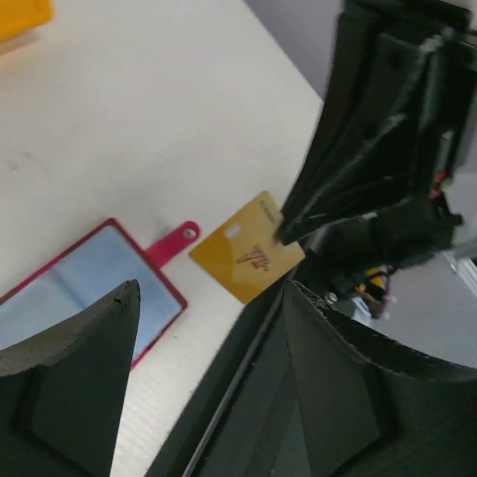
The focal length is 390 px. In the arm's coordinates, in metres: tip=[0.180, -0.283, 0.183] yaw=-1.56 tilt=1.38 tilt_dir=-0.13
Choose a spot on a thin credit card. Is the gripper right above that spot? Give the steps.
Thin credit card: at (243, 255)
Going straight down, the gripper lands at: (66, 354)
Offset right in the picture: about 0.052 m
Offset up in the picture: about 0.042 m
Picture right, in the arm's axes = (cos(yaw), sin(yaw)) = (cos(-1.56), sin(-1.56)) = (0.011, -1.000)
Picture up, in the arm's axes = (-sin(yaw), cos(yaw)) = (1.000, 0.011)
Move = offset right * picture right + offset up * picture up = 0.052 * (0.011, -1.000) + 0.042 * (1.000, 0.011) = (0.043, -0.052) m
New position = tip + move = (0.180, -0.283) + (0.043, -0.052) = (0.223, -0.335) m
Distance to move = sqrt(0.043^2 + (-0.052)^2) = 0.067 m
Lined up (within 0.02 m)? 0.067 >= 0.02, so no
